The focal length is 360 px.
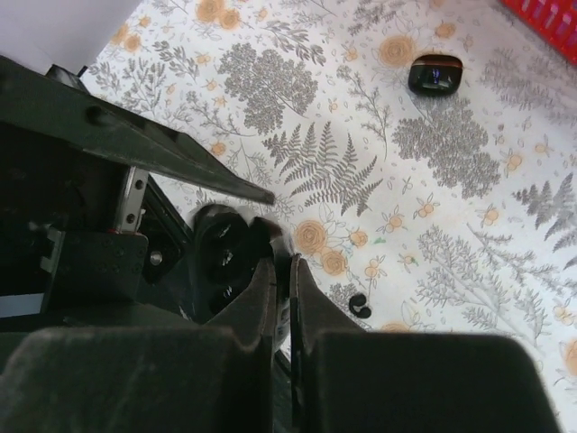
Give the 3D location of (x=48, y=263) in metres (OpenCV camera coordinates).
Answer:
(-0.115, 0.021, 0.168)

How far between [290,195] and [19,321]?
318 mm

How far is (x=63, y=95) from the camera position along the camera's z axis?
13.4 cm

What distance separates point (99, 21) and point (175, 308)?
1.624ft

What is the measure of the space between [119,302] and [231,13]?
17.78 inches

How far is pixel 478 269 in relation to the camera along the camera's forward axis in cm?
35.4

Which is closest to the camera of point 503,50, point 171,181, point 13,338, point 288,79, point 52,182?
point 13,338

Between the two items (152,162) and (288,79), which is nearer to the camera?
(152,162)

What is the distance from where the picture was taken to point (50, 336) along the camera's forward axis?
34 mm

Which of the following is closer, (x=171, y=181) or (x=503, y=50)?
(x=503, y=50)

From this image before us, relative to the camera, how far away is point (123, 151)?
143mm

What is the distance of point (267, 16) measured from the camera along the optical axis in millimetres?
473

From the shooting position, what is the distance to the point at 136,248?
202 millimetres

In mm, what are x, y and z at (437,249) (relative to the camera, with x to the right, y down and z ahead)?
(156, 30, 369)

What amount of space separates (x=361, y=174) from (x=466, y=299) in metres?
0.171

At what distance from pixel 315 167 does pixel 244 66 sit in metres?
0.178

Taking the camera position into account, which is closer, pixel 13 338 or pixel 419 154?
pixel 13 338

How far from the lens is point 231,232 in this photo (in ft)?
0.485

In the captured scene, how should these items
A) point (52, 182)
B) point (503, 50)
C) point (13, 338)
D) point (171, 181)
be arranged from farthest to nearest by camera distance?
point (171, 181)
point (503, 50)
point (52, 182)
point (13, 338)

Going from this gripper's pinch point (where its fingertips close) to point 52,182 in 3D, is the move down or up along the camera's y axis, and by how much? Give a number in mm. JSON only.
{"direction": "up", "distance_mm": 36}

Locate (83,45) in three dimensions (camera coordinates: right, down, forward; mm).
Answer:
(-354, -301, 604)

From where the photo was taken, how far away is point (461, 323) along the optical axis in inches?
13.94

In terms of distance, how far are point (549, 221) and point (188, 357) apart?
40.3 cm

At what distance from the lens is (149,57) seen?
0.536 m

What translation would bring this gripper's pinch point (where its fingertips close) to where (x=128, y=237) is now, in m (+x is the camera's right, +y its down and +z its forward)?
(-0.088, -0.010, 0.047)

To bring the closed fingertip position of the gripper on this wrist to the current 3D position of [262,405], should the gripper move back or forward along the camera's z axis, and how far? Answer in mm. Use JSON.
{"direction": "back", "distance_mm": 88}

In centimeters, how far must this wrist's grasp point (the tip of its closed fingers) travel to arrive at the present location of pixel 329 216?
26.9
